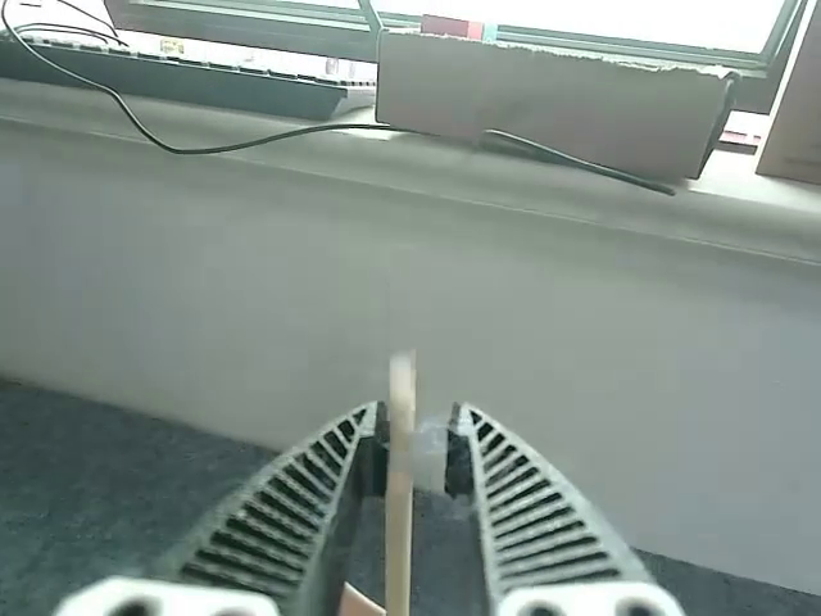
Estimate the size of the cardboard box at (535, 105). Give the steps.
True size ≈ 18.0 cm
Edge pixels: (377, 87), (721, 127)
Apparent size = √((721 − 377)² + (127 − 87)²) = 346 px
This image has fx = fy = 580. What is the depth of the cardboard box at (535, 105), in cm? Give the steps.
Distance from the camera = focal length × true size ÷ apparent size = 580 × 18.0 ÷ 346 = 30.2 cm
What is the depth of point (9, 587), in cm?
34.9
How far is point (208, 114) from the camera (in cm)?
35.4
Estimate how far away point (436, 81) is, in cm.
31.5
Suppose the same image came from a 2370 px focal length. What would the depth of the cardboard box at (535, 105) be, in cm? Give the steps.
Distance from the camera = focal length × true size ÷ apparent size = 2370 × 18.0 ÷ 346 = 123.3 cm
